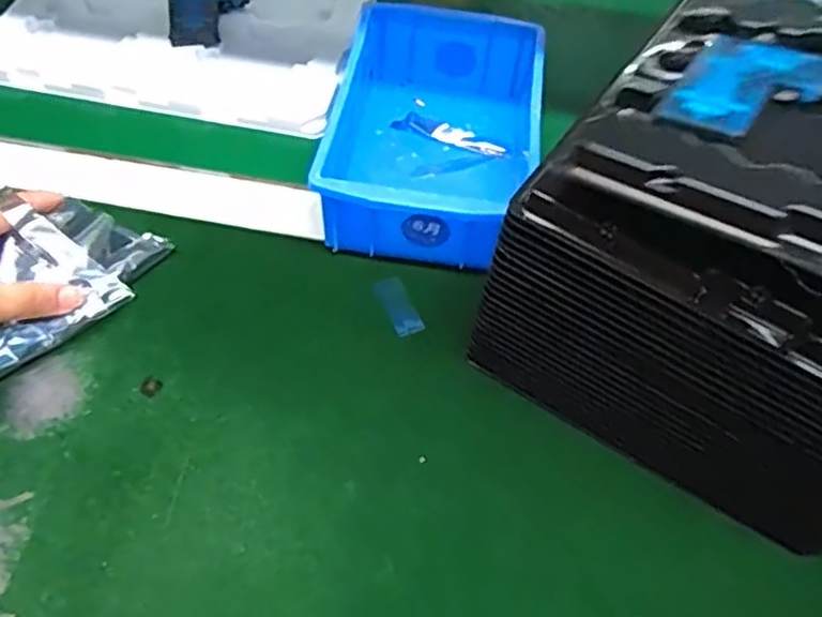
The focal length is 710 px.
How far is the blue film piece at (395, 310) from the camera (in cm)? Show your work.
Opposite edges: (383, 279), (413, 334)
True size ≈ 3.8 cm
Size in pixels = √((413 - 383)² + (334 - 279)²) = 63 px
Depth = focal length · true size / size in pixels = 710 · 3.8 / 63 = 42.8 cm
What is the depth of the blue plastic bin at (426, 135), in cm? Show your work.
Opposite edges: (426, 6), (426, 262)
True size ≈ 17.3 cm
Size in pixels = 262 - 6 = 256 px
Depth = focal length · true size / size in pixels = 710 · 17.3 / 256 = 48.0 cm
